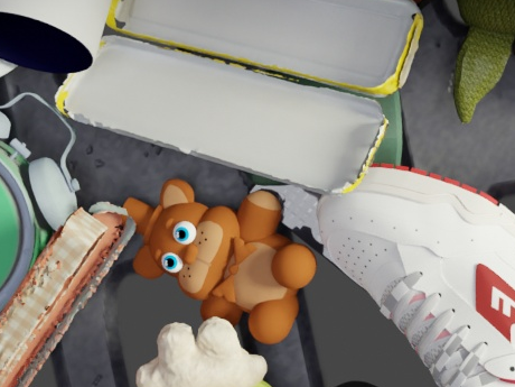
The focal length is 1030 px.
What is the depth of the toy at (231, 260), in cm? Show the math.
Edges: (133, 260), (316, 260)
Real span ~ 11.5 cm
Span in the image = 316 - 133 = 183 px
Distance from the camera = focal length * real span / span in the image = 1030 * 11.5 / 183 = 64.7 cm
